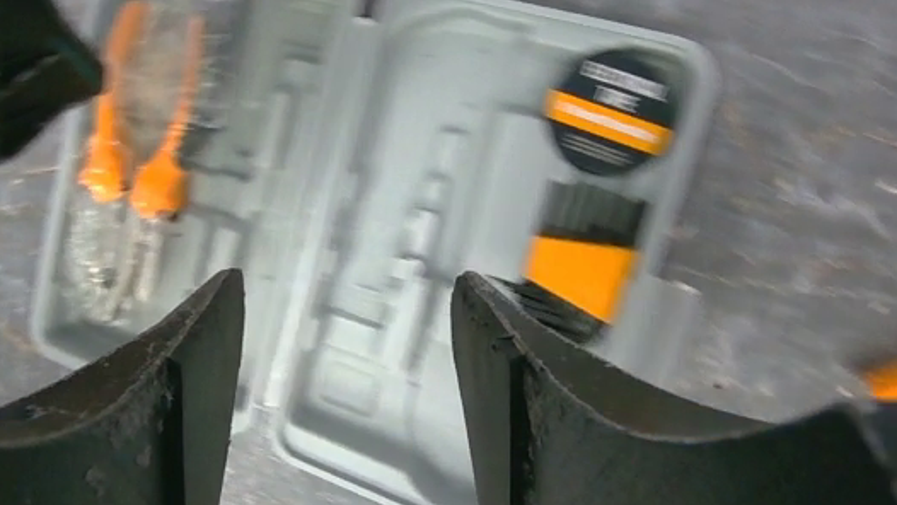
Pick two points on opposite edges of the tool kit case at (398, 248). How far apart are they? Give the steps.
Actual size ≈ 27.8 cm
Endpoints: (56, 179), (697, 310)
Size in pixels = √((697 - 56)² + (310 - 179)²) = 654 px
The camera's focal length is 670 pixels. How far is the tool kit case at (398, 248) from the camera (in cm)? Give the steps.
Depth = focal length × actual size / size in pixels = 670 × 27.8 / 654 = 28.5 cm
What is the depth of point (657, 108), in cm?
23.4
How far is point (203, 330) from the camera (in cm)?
10.7
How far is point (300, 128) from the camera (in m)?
0.28
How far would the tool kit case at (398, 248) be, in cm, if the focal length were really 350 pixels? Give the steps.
Depth = focal length × actual size / size in pixels = 350 × 27.8 / 654 = 14.9 cm
